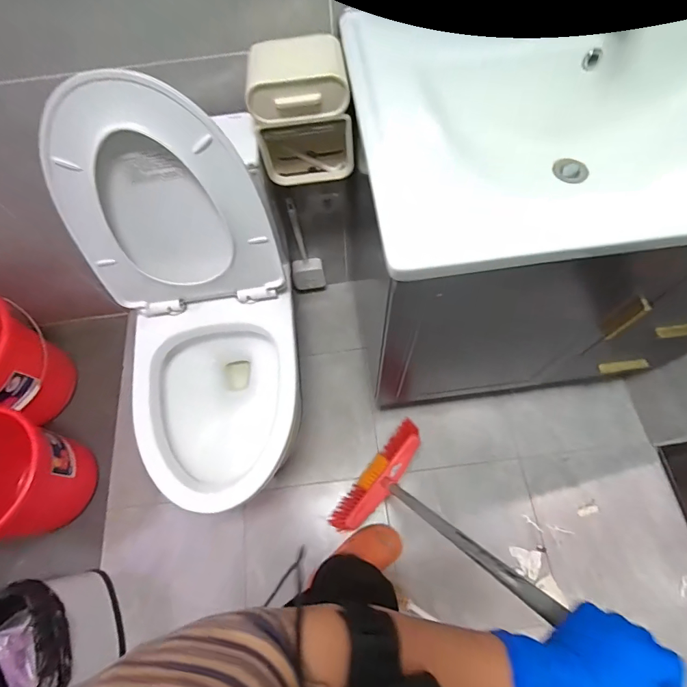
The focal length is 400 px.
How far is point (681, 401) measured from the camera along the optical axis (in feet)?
3.43

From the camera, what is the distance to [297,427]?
4.018 feet

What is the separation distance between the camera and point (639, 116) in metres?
0.66

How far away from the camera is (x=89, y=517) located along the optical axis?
3.911 feet

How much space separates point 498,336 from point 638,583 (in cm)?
70.7

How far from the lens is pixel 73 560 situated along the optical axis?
3.860ft

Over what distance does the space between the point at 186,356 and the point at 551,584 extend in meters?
1.09

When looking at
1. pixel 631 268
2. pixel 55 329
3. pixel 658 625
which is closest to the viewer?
pixel 631 268

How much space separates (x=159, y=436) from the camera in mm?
863

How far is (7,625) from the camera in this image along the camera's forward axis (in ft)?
2.89

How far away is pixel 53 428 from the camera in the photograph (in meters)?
1.24

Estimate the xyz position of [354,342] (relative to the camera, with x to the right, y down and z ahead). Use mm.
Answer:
(38, -3, 1349)

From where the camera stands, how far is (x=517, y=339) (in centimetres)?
106.5

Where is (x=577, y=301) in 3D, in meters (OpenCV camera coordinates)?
(0.564, -0.101, 0.964)

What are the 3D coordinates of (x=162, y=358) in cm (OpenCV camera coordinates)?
(-41.7, 3.4, 92.3)

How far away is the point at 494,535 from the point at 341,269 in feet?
2.95

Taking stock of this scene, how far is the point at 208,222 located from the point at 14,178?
0.67 meters

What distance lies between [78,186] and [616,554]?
1.46 meters

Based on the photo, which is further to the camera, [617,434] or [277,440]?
[617,434]

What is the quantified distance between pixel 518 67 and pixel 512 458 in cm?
94.5

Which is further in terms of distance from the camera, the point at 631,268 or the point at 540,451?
the point at 540,451

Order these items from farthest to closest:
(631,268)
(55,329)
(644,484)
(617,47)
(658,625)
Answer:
(55,329)
(644,484)
(658,625)
(631,268)
(617,47)

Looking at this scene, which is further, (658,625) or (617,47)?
(658,625)
